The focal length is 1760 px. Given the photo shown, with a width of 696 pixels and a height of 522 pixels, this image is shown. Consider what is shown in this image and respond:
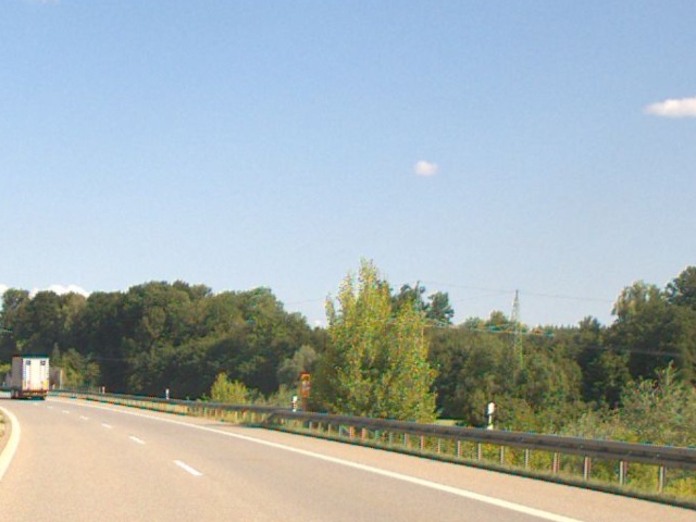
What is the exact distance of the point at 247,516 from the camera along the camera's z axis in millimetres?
20983

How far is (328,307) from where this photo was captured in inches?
2740

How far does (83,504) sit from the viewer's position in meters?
22.9

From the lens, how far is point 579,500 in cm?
2461

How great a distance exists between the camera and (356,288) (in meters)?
69.9

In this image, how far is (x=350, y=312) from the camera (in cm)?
6845

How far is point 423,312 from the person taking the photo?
226 ft

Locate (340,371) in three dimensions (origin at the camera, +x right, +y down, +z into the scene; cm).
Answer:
(-30, 404, 6770)

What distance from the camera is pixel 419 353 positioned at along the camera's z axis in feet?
231

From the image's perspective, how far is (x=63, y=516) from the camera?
2060 cm
